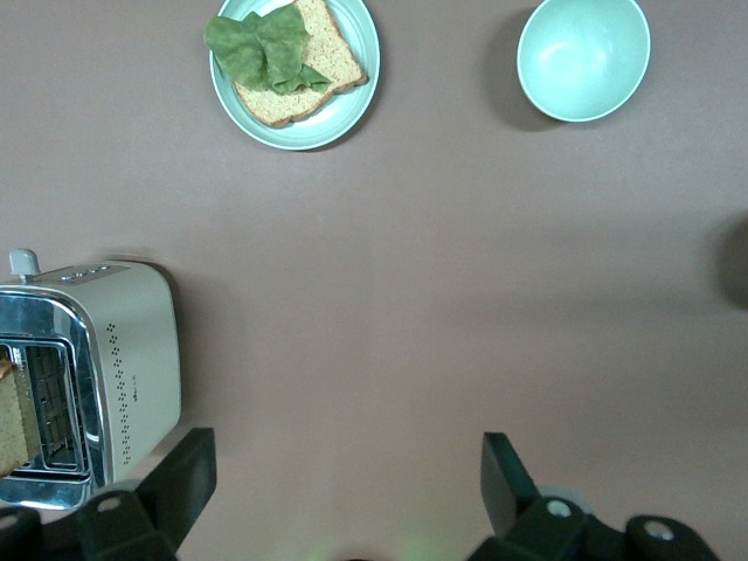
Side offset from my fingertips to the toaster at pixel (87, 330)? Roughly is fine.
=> left: 28cm
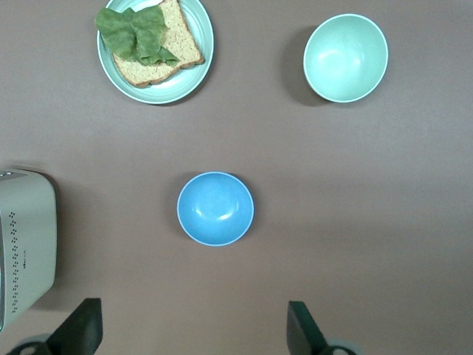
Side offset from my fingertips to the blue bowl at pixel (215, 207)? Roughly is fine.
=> right: 1cm
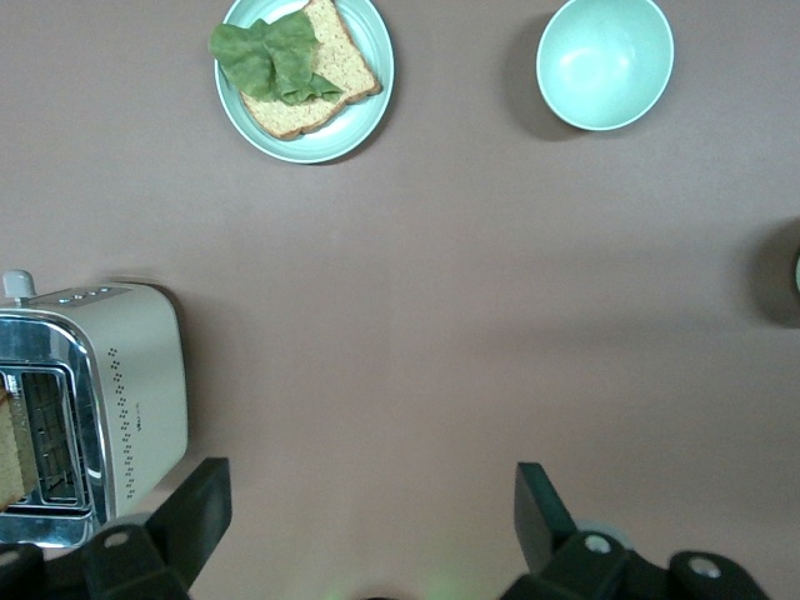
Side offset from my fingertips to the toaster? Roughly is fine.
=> left: 28cm
